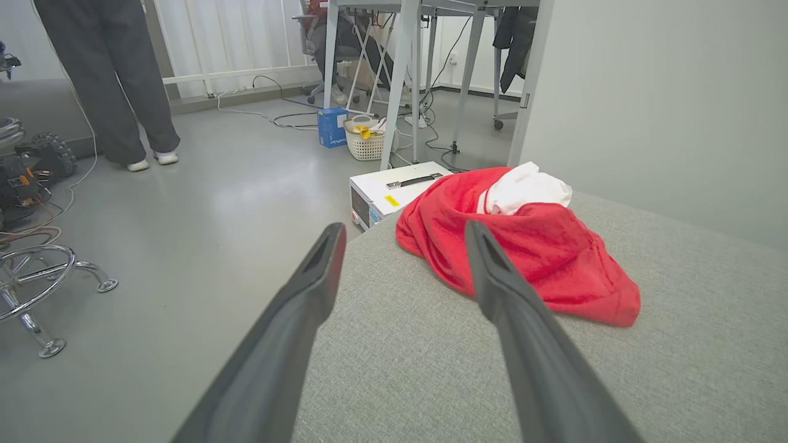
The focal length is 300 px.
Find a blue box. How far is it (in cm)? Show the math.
Location: (332, 115)
Endpoints: (332, 107), (332, 147)
Size in the image = 147 − 107 = 40 px
True size ≈ 19.7 cm
Distance = focal length × true size / size in the image = 300 × 19.7 / 40 = 147.8 cm
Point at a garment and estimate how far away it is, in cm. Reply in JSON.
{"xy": [96, 28], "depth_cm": 102.4}
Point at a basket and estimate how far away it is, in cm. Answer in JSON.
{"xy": [365, 148], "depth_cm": 138.5}
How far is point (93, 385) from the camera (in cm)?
56.7
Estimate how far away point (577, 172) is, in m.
0.67
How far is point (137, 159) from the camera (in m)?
1.31
